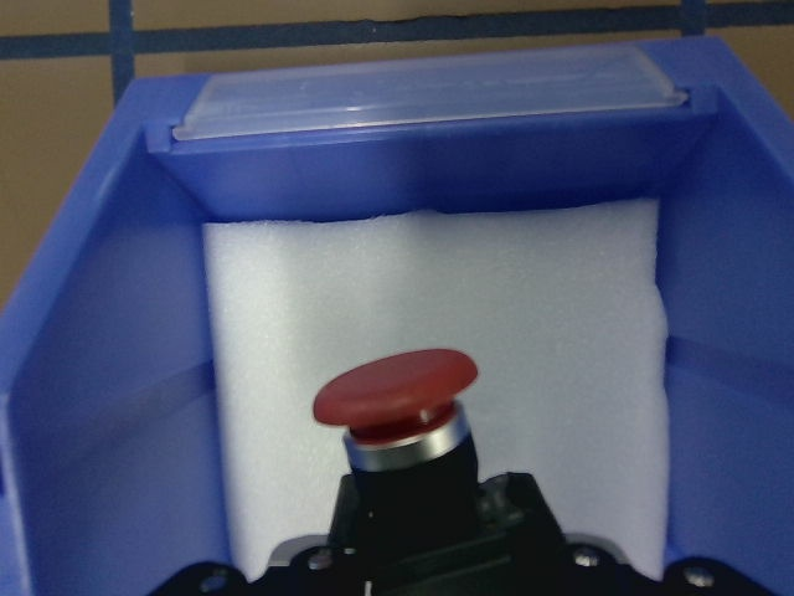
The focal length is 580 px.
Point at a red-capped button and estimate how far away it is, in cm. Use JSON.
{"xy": [398, 396], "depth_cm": 14.0}
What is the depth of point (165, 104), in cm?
19.6
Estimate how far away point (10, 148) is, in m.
0.248
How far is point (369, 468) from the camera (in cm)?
13.8
